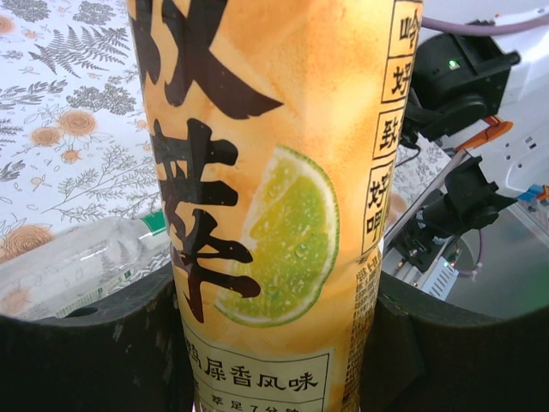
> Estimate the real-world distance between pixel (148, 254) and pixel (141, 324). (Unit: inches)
12.8 inches.
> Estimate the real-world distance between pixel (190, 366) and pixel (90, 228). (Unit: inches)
12.4 inches.
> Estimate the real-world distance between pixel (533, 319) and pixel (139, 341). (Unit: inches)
2.7 inches.
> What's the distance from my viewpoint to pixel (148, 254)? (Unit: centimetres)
37.7 centimetres.
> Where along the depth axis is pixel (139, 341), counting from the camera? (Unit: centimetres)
7.0 centimetres.
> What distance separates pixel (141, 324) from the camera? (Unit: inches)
2.8 inches.
